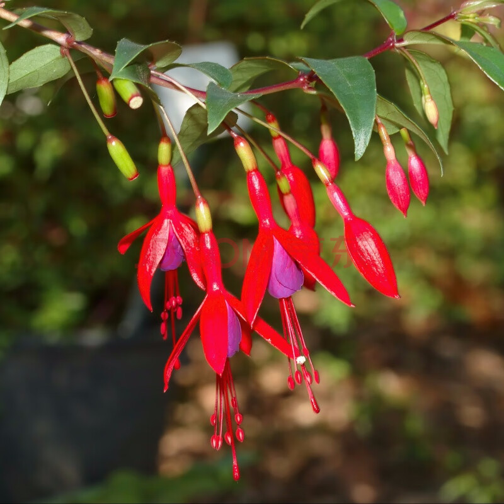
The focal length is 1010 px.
the elongated bud at (x=365, y=246) physical width: 0.9 centimetres
the red fuchsia flower at (x=221, y=338) longest dimension: 7.2 centimetres
d(the elongated bud at (x=365, y=246), the red fuchsia flower at (x=221, y=338)): 4.3 centimetres
